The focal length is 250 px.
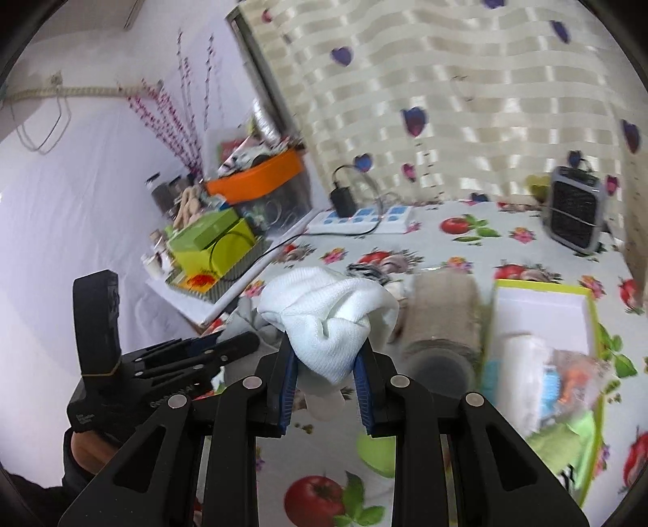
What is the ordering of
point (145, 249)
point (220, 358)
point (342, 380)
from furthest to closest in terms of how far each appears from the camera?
point (145, 249)
point (220, 358)
point (342, 380)

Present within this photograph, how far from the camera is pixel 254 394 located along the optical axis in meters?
0.072

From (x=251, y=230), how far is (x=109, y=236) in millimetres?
733

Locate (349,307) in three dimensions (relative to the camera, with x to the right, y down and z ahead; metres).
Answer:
(0.011, 0.014, 0.098)

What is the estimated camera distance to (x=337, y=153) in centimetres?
58.7

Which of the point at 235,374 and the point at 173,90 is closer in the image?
the point at 235,374

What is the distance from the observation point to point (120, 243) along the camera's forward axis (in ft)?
2.748

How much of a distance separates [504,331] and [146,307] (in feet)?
4.238

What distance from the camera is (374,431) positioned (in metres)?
0.063

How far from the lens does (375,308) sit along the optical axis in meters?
0.102

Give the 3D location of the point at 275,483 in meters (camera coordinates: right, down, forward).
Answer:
(-0.051, 0.230, 0.196)

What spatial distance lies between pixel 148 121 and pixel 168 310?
2.914 ft

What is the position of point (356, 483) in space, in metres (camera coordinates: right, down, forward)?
(0.033, 0.206, 0.176)

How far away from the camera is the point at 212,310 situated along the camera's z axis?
0.521 metres

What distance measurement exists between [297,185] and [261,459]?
2.296ft

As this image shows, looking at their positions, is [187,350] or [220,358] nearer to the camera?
[220,358]

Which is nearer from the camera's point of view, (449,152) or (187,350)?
(187,350)

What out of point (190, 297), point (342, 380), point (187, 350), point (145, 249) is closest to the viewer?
point (342, 380)

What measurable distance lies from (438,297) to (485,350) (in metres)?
0.079

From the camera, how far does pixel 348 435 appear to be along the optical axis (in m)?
0.223

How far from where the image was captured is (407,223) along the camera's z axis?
48.5 cm

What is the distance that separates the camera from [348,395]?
26.4 centimetres

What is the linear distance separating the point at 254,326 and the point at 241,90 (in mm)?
765
